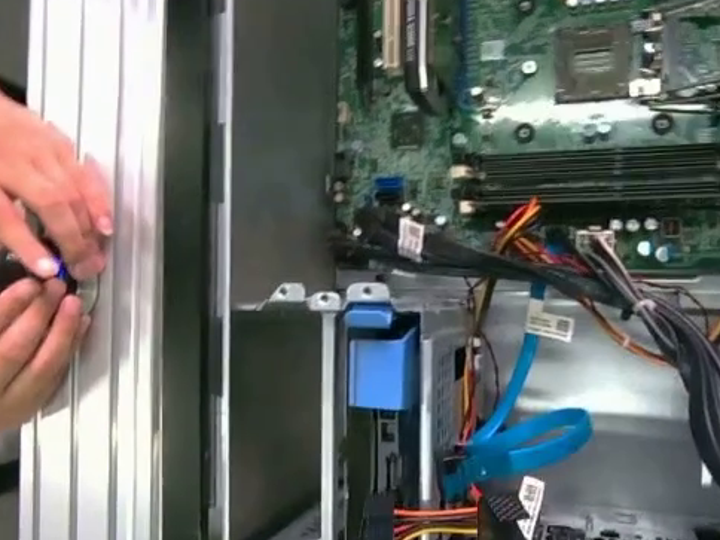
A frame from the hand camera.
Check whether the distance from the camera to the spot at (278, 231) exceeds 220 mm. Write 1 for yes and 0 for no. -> 1
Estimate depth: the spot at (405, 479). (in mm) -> roughly 226 mm
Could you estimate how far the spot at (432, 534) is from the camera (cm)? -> roughly 22.8 cm
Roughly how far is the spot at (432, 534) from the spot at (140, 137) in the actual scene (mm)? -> roughly 374 mm
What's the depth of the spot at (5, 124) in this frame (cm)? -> roughly 45.8 cm
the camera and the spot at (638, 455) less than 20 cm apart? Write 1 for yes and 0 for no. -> 0
